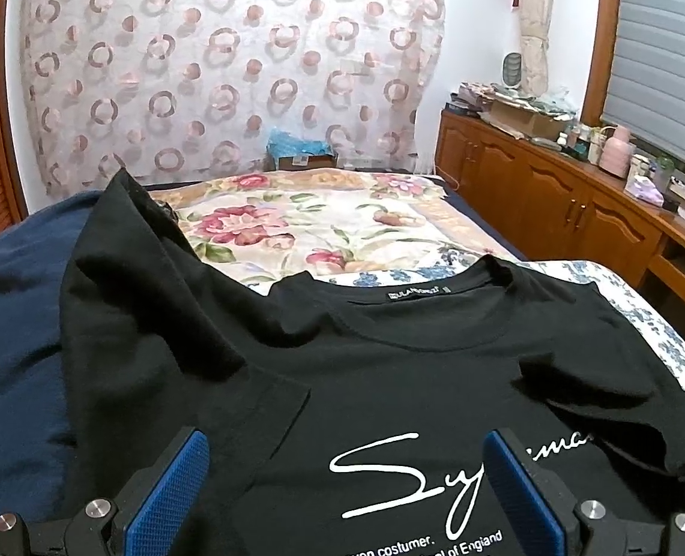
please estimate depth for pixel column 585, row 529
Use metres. It's 0.054 m away.
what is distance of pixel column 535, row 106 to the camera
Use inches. The depth is 55.9 in.
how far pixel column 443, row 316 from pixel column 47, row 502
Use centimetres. Somewhere around 27.5 cm.
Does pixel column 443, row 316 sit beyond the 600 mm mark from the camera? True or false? false
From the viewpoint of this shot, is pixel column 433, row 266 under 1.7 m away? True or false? true
